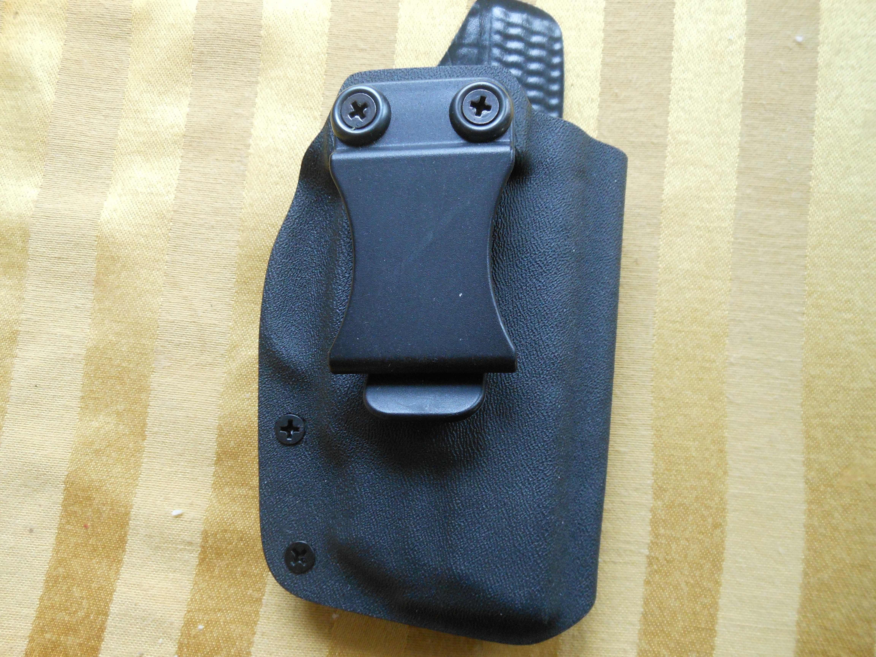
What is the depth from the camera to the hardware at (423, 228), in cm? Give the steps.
Edge pixels: (423, 79), (421, 418)
Real size across the view ≈ 7.4 cm
Size in pixels = √((423 − 421)² + (418 − 79)²) = 339 px
Focal length ≈ 630 px
Distance = focal length × real size ÷ size in pixels = 630 × 7.4 ÷ 339 = 13.8 cm
